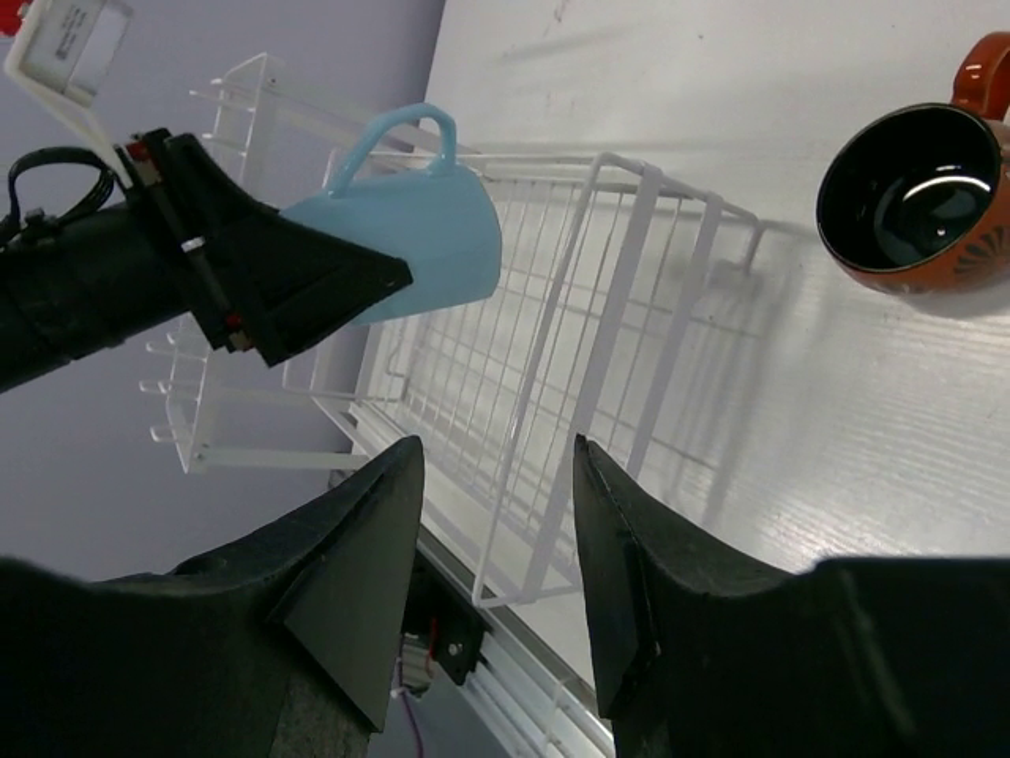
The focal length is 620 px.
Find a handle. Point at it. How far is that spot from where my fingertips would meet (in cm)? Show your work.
Where the fingertips would meet: at (494, 452), depth ≈ 14.9 cm
Handle: at (983, 78), depth ≈ 24.9 cm
Forward = object depth − fingertip depth = 24.9 − 14.9 = 10.0 cm
Right of the fingertips ≈ 19.5 cm
Down from the fingertips ≈ -13.9 cm
Distance = √(forward² + right² + down²) = √(10.0² + 19.5² + (-13.9)²) = 26.0 cm
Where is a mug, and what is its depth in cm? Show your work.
Location: (430, 217)
Opposite edges: (356, 143), (435, 308)
Apparent size = √((435 − 356)² + (308 − 143)²) = 183 px
Actual size ≈ 9.4 cm
Distance from the camera = focal length × actual size / apparent size = 620 × 9.4 / 183 = 31.8 cm
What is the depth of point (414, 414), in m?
0.704
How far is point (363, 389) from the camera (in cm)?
72.5
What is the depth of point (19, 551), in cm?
67.2
